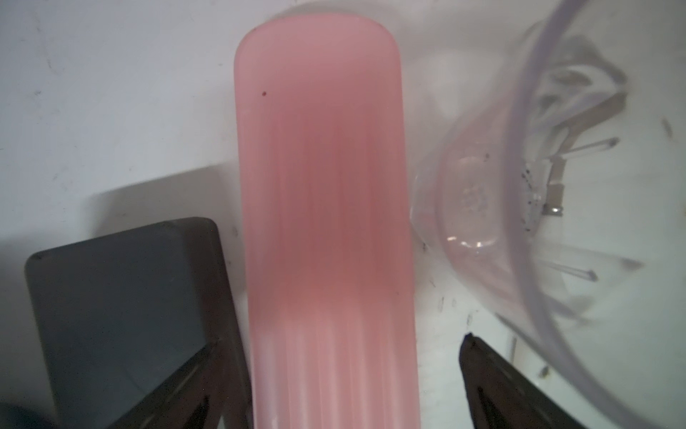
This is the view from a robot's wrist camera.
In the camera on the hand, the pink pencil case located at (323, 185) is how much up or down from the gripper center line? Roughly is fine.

Nudge it 5 centimeters up.

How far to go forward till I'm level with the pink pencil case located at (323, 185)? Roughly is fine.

3 centimeters more.

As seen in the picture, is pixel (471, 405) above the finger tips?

No.

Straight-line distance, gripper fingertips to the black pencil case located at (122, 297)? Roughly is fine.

10 centimeters from the fingertips.

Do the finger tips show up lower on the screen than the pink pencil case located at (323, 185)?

Yes.

